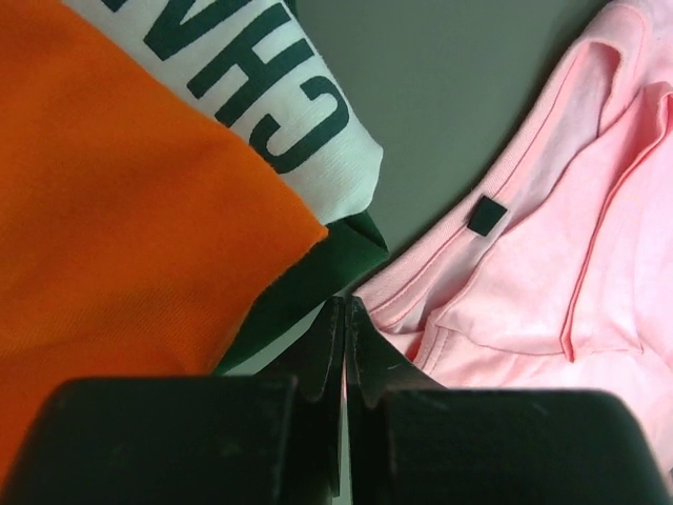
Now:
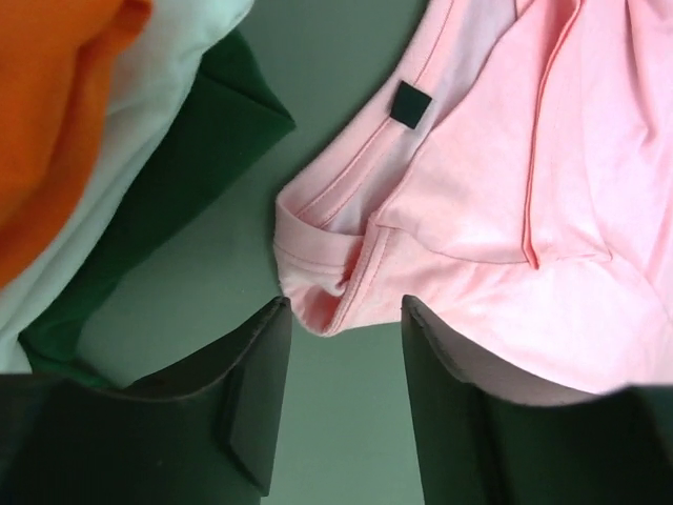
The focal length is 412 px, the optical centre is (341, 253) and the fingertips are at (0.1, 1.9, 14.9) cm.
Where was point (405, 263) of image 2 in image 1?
[454, 359]
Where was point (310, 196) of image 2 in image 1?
[381, 300]
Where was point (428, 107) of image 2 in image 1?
[502, 217]
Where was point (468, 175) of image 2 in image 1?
[525, 276]
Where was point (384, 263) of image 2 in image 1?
[439, 365]
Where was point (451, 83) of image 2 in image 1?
[526, 194]
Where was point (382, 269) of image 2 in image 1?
[436, 370]
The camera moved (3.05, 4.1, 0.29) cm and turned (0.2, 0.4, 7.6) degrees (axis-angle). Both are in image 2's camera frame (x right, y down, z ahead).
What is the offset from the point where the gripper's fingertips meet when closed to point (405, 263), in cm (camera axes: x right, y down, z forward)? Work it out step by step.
In image 1: (454, 359)
Lens distortion: small
Corrected for the turn = (454, 359) rotated by (-0.2, -0.4, -7.6) degrees = (464, 345)
Disparity in y = 345 - 263 = 82 px
Pixels from centre = 345 - 253 = 92 px
Depth = (focal length × move down - pixels from centre × move ahead) / disparity = (412 × 4.1 - 92 × 0.29) / 82 = (1689.2 - 26.68) / 82 = 1662.52 / 82 = 20.3 cm
Right of the camera = (x - centre x) × depth / focal length = (405 - 341) × 20.3 / 412 = 3.2 cm
Down from the camera = (y - centre y) × depth / focal length = (263 - 253) × 20.3 / 412 = 0.5 cm
From the fingertips = (right, down, depth) - fingertips = (3.2, 0.5, 20.3) - (0.1, 1.9, 14.9) = (3.1, -1.4, 5.4) cm
Between the fingers? no
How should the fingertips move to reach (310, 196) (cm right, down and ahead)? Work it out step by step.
In image 1: (381, 300)
Lens distortion: small
Corrected for the turn = (381, 300) rotated by (-0.2, -0.4, -7.6) degrees = (384, 296)
Disparity in y = 296 - 196 = 100 px
Pixels from centre = 296 - 253 = 43 px
Depth = (focal length × move down - pixels from centre × move ahead) / disparity = (412 × 4.1 - 43 × 0.29) / 100 = (1689.2 - 12.47) / 100 = 1676.73 / 100 = 16.8 cm
Right of the camera = (x - centre x) × depth / focal length = (310 - 341) × 16.8 / 412 = -1.3 cm
Down from the camera = (y - centre y) × depth / focal length = (196 - 253) × 16.8 / 412 = -2.3 cm
From the fingertips = (right, down, depth) - fingertips = (-1.3, -2.3, 16.8) - (0.1, 1.9, 14.9) = (-1.4, -4.2, 1.9) cm
Between the fingers? no
